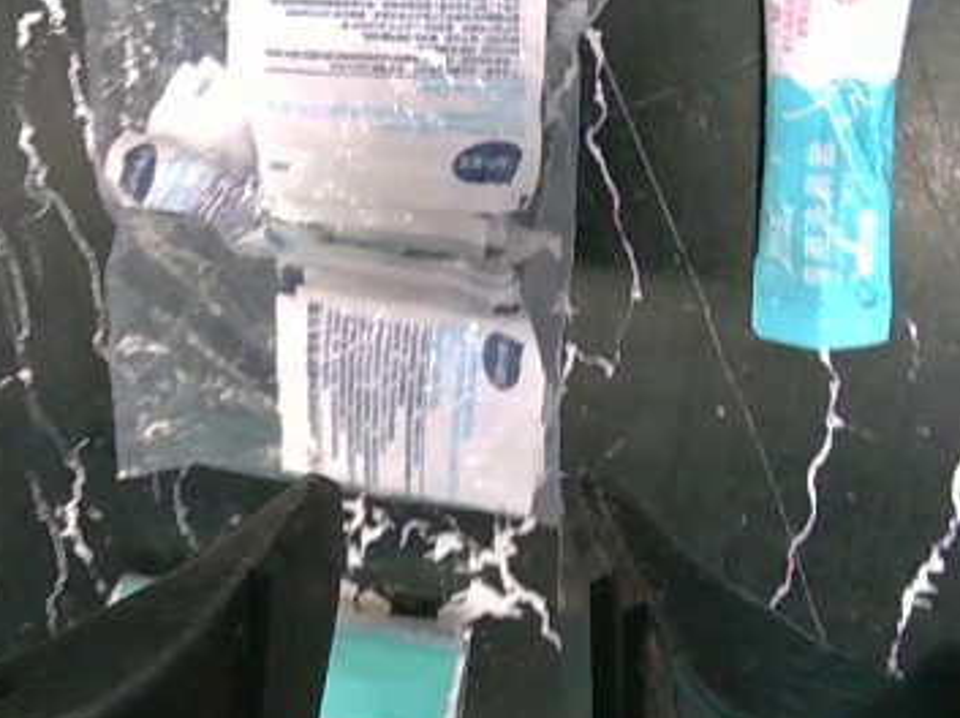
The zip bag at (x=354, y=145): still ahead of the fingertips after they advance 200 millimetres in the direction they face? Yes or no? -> No
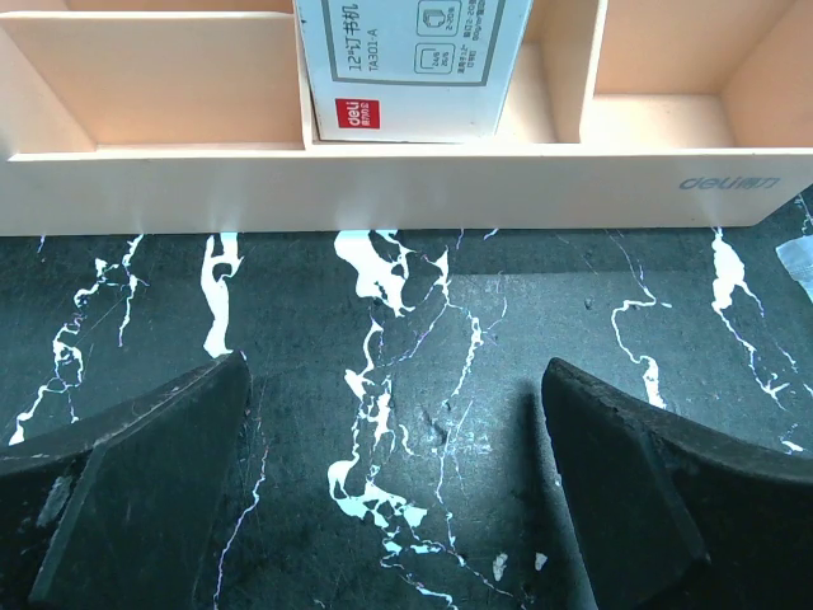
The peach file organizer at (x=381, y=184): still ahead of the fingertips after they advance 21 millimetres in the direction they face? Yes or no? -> Yes
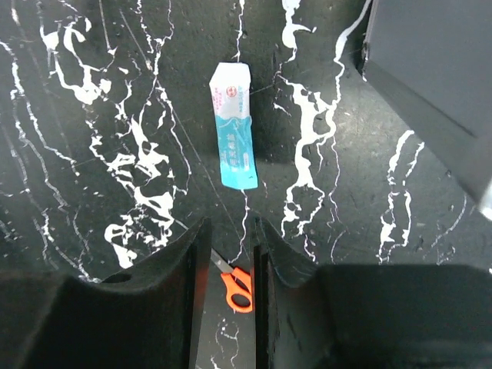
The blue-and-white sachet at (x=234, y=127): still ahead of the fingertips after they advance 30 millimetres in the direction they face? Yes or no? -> Yes
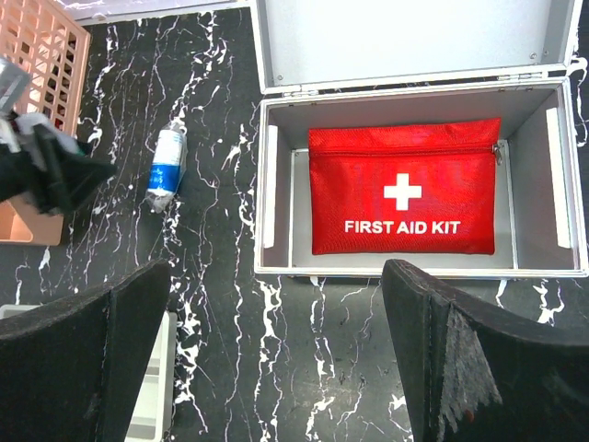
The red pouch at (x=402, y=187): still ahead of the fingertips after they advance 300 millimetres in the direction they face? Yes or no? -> No
